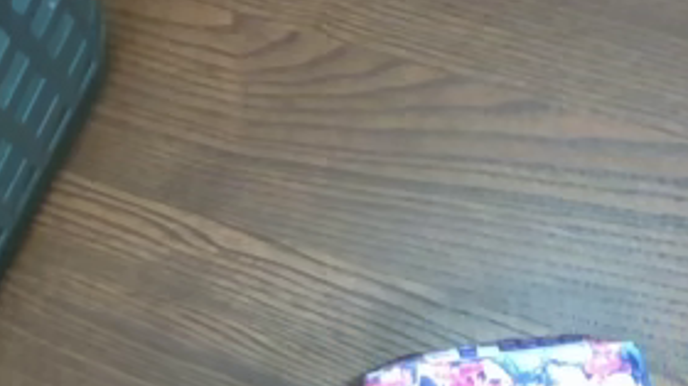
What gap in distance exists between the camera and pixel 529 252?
1.449 ft

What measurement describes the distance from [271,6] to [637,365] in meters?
0.283

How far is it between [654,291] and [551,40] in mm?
149

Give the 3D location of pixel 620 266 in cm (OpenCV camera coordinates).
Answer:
(14.4, 4.0, 43.8)

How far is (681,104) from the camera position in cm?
46.1

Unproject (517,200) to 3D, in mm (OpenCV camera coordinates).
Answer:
(93, 5, 450)

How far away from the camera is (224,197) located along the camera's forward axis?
457 millimetres

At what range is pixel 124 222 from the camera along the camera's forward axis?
45.6cm

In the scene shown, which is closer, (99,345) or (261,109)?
(99,345)

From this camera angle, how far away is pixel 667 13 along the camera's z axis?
1.561 ft

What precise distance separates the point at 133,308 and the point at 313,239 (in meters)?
0.109

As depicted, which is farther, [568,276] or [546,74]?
[546,74]

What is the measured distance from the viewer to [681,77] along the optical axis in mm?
465

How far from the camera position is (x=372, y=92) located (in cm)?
47.0

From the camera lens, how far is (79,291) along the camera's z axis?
446 mm

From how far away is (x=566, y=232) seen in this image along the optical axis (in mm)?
444

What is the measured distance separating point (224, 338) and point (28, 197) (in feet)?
0.433

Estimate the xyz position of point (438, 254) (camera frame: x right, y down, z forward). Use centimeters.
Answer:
(5.0, 3.4, 44.3)

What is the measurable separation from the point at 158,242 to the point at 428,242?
0.152 meters

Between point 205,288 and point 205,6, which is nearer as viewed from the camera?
point 205,288

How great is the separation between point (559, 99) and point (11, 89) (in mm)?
289
